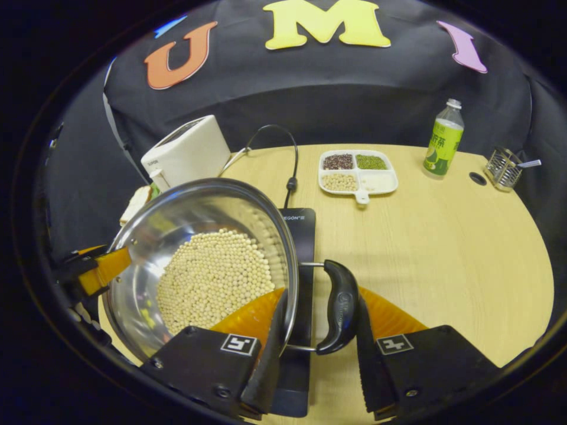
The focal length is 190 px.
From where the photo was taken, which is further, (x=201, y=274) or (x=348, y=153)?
(x=348, y=153)

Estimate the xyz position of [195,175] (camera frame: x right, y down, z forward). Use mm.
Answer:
(-190, -88, 370)

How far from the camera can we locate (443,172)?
0.298 meters

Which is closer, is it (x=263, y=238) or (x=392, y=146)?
(x=263, y=238)

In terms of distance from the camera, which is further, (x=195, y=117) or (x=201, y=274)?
(x=195, y=117)

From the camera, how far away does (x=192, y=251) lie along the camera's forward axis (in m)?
0.226

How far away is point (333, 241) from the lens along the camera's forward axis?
28.4cm

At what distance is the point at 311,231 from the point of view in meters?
0.247

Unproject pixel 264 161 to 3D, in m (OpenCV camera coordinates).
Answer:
(-0.054, -0.151, 0.480)

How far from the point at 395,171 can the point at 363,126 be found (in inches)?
9.47

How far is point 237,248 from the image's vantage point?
21.2 centimetres

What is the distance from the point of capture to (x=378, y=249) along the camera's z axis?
0.255 metres

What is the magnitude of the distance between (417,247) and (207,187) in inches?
12.34

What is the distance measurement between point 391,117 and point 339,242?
1.610 feet

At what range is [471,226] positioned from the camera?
223 millimetres

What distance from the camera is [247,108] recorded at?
0.493 m

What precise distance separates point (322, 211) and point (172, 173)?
1.008 feet

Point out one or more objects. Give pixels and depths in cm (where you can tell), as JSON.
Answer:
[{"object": "wooden table", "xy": [445, 248], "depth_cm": 21.8}, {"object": "wire holder", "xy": [502, 167]}, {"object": "black induction cooktop", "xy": [297, 236], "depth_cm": 24.6}, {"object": "green bottle", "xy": [443, 139], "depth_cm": 24.5}, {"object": "black cable", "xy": [291, 184]}]
